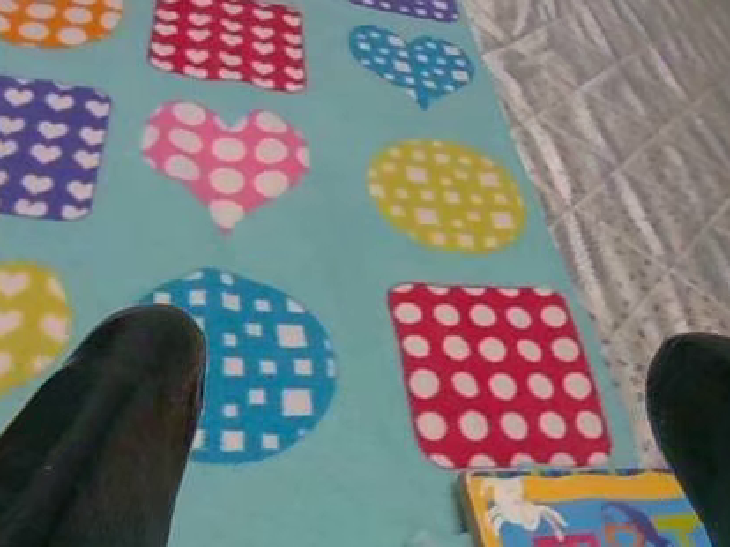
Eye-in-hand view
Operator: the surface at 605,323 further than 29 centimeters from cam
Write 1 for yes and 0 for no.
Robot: 1
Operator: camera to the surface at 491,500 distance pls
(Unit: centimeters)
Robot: ~39.3 centimeters
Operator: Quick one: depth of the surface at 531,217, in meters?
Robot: ~0.603 meters
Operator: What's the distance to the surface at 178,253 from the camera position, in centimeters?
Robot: ~48.6 centimeters
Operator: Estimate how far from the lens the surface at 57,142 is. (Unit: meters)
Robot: ~0.529 meters
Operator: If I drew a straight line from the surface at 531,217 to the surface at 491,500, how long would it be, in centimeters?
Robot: ~28.1 centimeters
